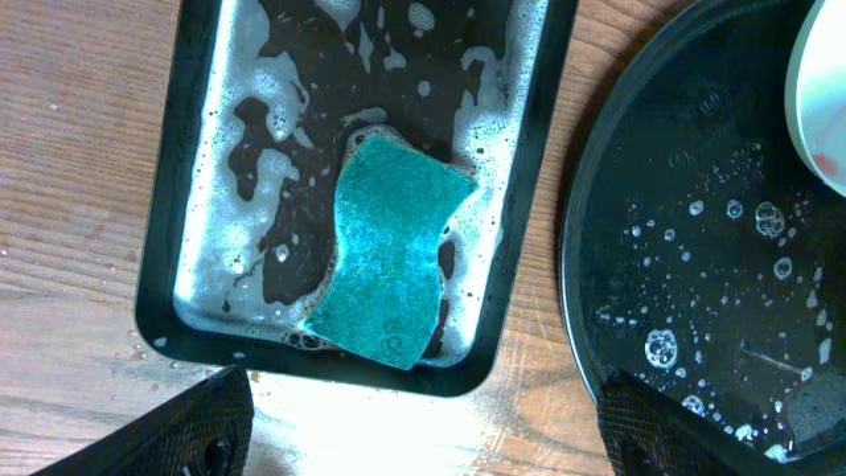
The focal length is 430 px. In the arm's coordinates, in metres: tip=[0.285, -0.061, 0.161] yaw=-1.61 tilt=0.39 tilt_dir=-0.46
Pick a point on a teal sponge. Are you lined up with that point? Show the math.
Teal sponge: at (390, 251)
Where the gripper would land: (382, 274)
Offset right in the picture ≈ 0.005 m
Offset up in the picture ≈ 0.012 m
Picture right, in the arm's axes = (cos(yaw), sin(yaw)) = (cos(-1.61), sin(-1.61)) = (-0.039, -0.999)
Picture up, in the arm's axes = (-sin(yaw), cos(yaw)) = (0.999, -0.039)
Move = offset right × picture right + offset up × picture up = 0.005 × (-0.039, -0.999) + 0.012 × (0.999, -0.039) = (0.012, -0.005) m
Goal = tip + move = (0.285, -0.061) + (0.012, -0.005) = (0.297, -0.066) m
Length of the move = √(0.012² + (-0.005)²) = 0.013 m
Lined up (within 0.02 m)? 0.013 < 0.02, so yes
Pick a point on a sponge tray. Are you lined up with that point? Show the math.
Sponge tray: at (156, 284)
Where the gripper would land: (382, 274)
Offset right in the picture ≈ -0.119 m
Offset up in the picture ≈ -0.007 m
Picture right, in the arm's axes = (cos(yaw), sin(yaw)) = (cos(-1.61), sin(-1.61)) = (-0.039, -0.999)
Picture up, in the arm's axes = (-sin(yaw), cos(yaw)) = (0.999, -0.039)
Move = offset right × picture right + offset up × picture up = -0.119 × (-0.039, -0.999) + (-0.007) × (0.999, -0.039) = (-0.002, 0.119) m
Goal = tip + move = (0.285, -0.061) + (-0.002, 0.119) = (0.283, 0.058) m
Length of the move = √((-0.002)² + 0.119²) = 0.119 m
Lined up (within 0.02 m)? 0.119 ≥ 0.02, so no
